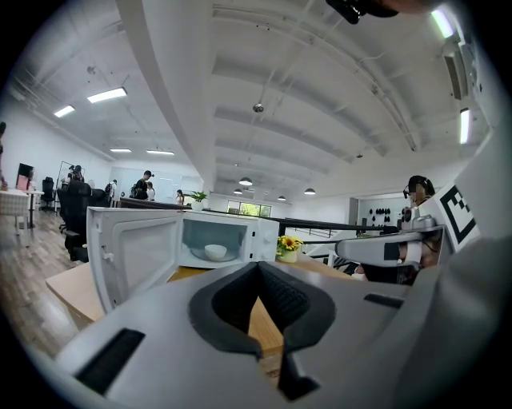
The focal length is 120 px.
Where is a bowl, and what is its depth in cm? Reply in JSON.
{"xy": [215, 252], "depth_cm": 49.6}
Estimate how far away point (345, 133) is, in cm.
286.8
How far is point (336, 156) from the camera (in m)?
4.092
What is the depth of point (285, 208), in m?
6.212
